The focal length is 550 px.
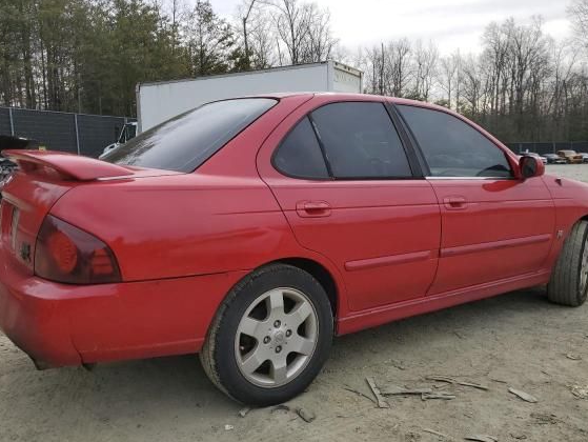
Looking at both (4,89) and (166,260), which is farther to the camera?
(4,89)

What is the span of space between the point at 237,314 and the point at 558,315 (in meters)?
2.72

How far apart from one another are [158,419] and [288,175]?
127 centimetres

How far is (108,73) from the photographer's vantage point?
35151 millimetres

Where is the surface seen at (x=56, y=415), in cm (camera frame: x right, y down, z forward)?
(-110, 90, 251)

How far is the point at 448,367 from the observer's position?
3010 millimetres

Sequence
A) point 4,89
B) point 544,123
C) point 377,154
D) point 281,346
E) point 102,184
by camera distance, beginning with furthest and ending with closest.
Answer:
point 544,123
point 4,89
point 377,154
point 281,346
point 102,184

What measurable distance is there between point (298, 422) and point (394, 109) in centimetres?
188

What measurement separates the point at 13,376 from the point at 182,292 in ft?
4.67

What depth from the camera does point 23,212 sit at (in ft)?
7.45

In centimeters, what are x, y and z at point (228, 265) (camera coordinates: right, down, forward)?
(-27, 19, 227)

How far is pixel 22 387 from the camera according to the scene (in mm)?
2793

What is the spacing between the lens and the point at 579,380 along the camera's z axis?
285 cm

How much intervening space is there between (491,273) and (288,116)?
5.67 feet

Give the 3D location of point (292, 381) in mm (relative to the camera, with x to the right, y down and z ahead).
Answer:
(-5, 759, 2565)

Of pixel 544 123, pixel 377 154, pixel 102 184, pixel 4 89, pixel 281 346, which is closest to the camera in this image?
pixel 102 184

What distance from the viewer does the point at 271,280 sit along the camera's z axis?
242cm

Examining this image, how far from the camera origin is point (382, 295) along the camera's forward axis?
2.90 m

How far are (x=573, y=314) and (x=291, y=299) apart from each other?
2.53 m

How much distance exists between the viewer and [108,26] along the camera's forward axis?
3578cm

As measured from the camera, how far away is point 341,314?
9.05 ft

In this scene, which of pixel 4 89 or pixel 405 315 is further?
pixel 4 89

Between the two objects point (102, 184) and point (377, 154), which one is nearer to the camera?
point (102, 184)
